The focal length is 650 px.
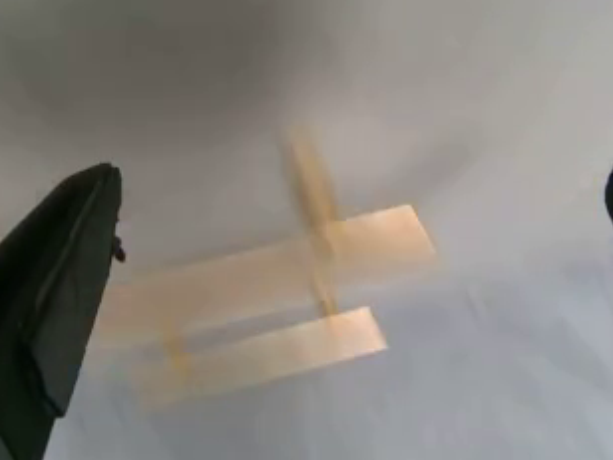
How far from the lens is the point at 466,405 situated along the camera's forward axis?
0.629 m

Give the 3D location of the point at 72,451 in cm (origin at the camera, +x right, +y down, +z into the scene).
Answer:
(-22.8, 21.5, 65.5)

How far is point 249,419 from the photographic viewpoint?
2.105ft

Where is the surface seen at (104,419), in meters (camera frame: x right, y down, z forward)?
(-0.199, 0.186, 0.660)

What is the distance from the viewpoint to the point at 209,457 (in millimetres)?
637

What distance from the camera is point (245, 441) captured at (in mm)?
637

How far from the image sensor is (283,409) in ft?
2.102

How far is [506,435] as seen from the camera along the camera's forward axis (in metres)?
0.621

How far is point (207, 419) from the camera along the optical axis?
645 mm

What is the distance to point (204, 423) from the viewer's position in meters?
0.645

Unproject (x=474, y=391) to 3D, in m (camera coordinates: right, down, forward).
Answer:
(0.161, 0.154, 0.631)

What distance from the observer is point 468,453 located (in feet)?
2.032
